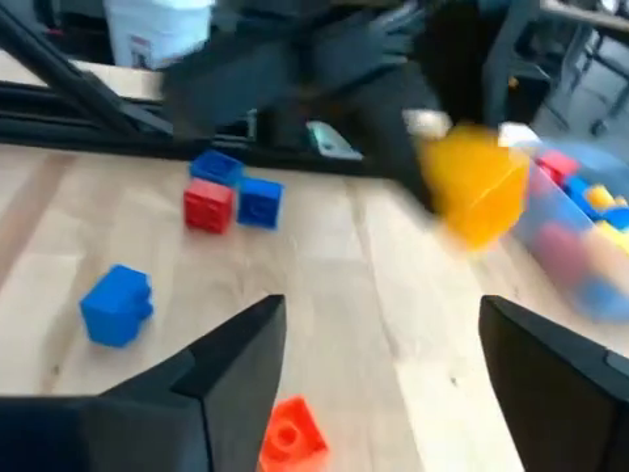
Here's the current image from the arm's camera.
[request] Distance of the orange-red block at [292, 433] from the lens? Use a full sentence.
[reply] From the lens, the orange-red block at [292, 433] is about 205 millimetres away.
[request] is the camera less than 80 millimetres away from the spot at pixel [510, 152]
Reply YES or NO.
[reply] NO
[request] delta depth the spot at pixel [140, 164] vs the spot at pixel [577, 352]? Use a full sentence.
[reply] The distance from the camera to the spot at pixel [140, 164] exceeds that to the spot at pixel [577, 352] by 310 millimetres.
[request] What's the camera depth reading for the spot at pixel [193, 197]? Use a full sentence.
[reply] The spot at pixel [193, 197] has a depth from the camera of 313 millimetres.
